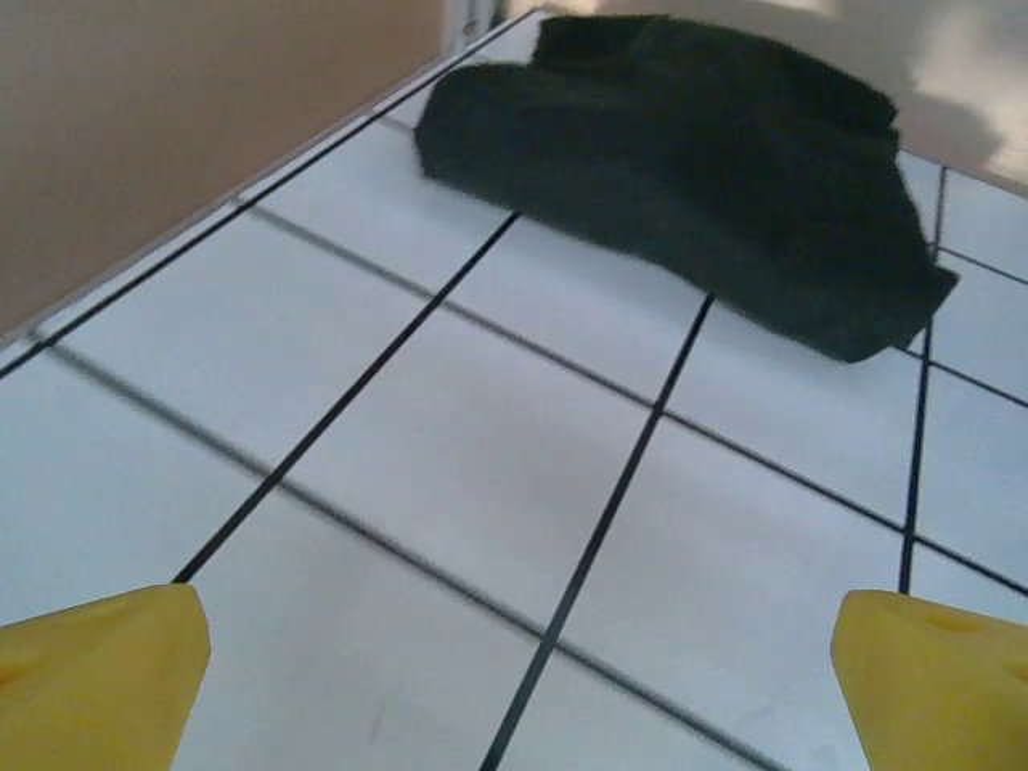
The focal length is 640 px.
Quick one: depth of the black t-shirt? Round it. Answer in a sentence.
=> It's 26 cm away.
I'm curious how wide the black t-shirt is. Round it. Answer in a sentence.
=> I'd estimate 21 cm.
